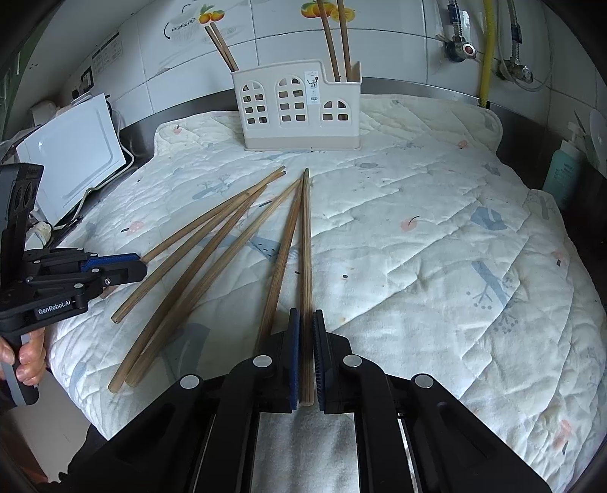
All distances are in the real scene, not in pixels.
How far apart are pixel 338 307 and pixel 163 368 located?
0.365ft

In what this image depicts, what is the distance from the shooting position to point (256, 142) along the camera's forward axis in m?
0.344

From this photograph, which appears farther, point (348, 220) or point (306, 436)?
point (348, 220)

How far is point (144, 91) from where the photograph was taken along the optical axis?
1.303 ft

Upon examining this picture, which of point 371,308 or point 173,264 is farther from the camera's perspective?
point 173,264

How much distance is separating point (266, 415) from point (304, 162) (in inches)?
11.22

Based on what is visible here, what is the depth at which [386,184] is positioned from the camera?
9.11 inches

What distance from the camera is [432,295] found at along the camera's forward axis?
0.128 metres

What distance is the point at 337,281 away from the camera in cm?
14.5

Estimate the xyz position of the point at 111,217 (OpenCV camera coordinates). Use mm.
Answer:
(-286, -60, 259)

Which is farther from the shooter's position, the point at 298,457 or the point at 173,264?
the point at 173,264

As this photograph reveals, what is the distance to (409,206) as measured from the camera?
0.655 ft

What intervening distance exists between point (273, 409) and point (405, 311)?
94mm

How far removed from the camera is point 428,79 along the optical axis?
0.298m

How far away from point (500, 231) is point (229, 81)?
1.787ft

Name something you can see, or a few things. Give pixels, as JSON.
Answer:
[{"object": "glossy white wall tiles", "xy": [399, 37]}]

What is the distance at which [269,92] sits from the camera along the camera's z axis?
277mm

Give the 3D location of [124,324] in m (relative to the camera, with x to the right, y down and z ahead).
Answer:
(-0.132, 0.049, 0.131)
